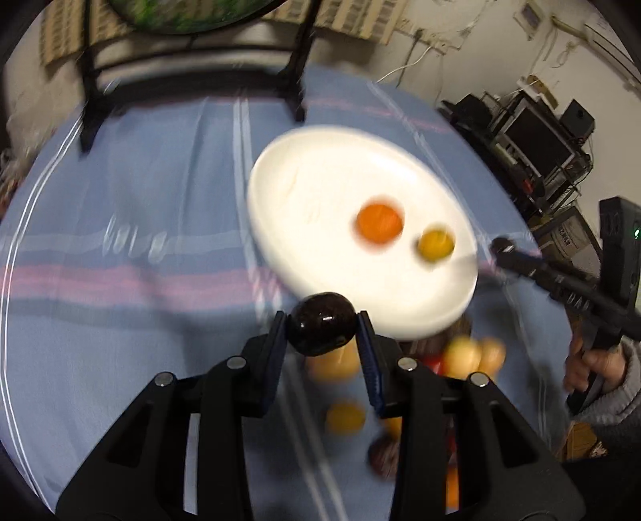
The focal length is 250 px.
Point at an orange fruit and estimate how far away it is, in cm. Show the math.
Location: (379, 223)
Edge pixels: (366, 205), (391, 239)
Apparent size = √((391 - 366)² + (239 - 205)²) = 42 px
Physical size ≈ 3.9 cm
Distance = focal length × physical size / apparent size = 250 × 3.9 / 42 = 23.2 cm
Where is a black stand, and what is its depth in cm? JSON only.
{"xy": [241, 80], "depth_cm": 30.2}
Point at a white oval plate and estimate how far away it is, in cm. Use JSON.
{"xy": [312, 180], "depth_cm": 26.1}
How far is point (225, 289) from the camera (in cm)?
18.2
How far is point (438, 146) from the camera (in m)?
0.41
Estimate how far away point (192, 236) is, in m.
0.20
